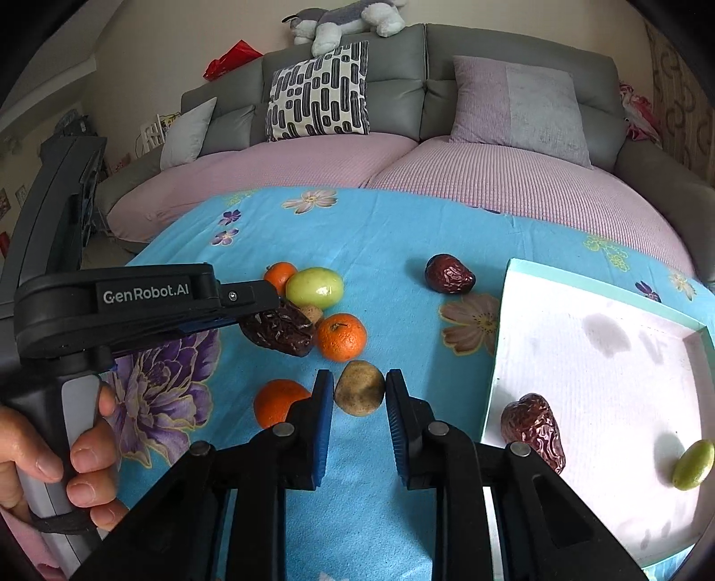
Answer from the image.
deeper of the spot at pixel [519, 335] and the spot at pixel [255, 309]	spot at pixel [519, 335]
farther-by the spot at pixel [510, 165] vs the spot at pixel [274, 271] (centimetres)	18.8
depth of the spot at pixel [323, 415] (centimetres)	8.8
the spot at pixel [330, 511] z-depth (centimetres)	12.3
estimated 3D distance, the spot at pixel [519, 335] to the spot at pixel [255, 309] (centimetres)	18.8
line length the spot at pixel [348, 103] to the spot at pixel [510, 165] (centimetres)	55.3
